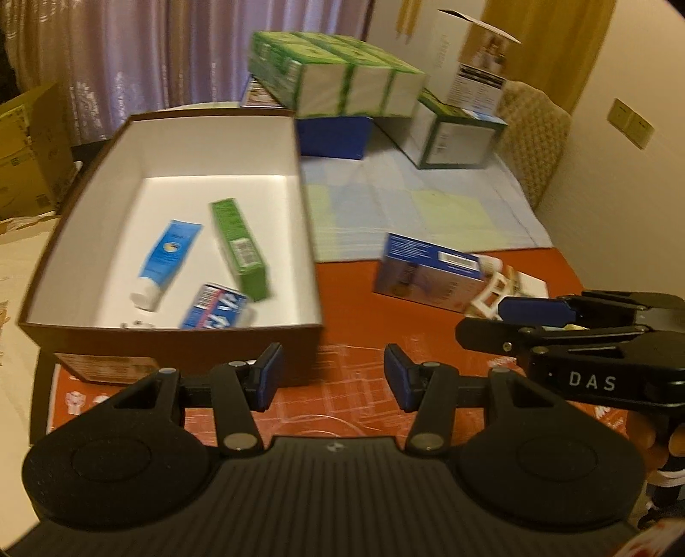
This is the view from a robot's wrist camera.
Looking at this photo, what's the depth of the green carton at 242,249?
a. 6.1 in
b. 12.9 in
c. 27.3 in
b
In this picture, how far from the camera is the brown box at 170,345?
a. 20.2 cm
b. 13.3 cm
a
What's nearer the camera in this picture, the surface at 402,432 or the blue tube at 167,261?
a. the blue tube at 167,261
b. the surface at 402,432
b
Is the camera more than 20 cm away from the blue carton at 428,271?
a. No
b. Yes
b
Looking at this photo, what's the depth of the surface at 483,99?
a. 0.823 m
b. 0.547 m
b
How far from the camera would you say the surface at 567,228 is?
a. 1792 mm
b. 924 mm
b
